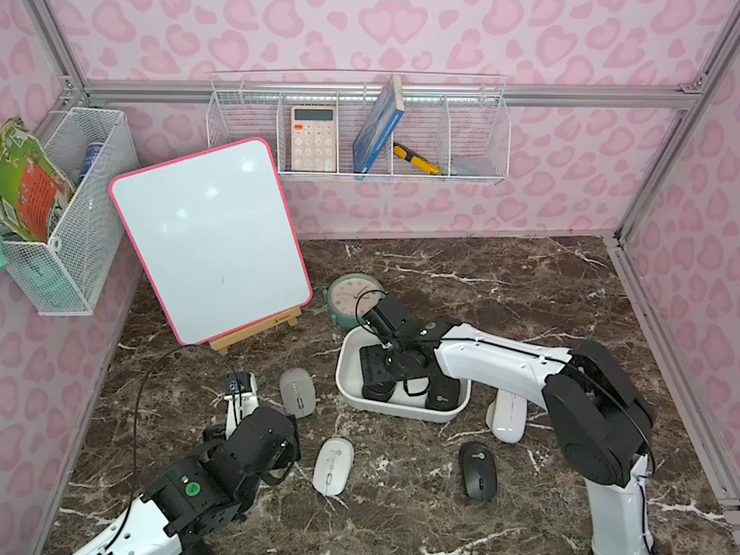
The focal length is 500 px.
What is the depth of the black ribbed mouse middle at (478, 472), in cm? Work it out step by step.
Endpoints: (478, 442), (478, 501)
True size ≈ 9.8 cm
Apparent size = 501 - 442 = 59 px
Distance from the camera = focal length · true size / apparent size = 500 · 9.8 / 59 = 83.1 cm
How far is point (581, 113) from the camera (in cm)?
102.8
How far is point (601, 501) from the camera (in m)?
0.584
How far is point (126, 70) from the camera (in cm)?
95.1
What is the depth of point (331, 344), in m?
1.038
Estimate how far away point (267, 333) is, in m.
1.055
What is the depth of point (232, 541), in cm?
80.1
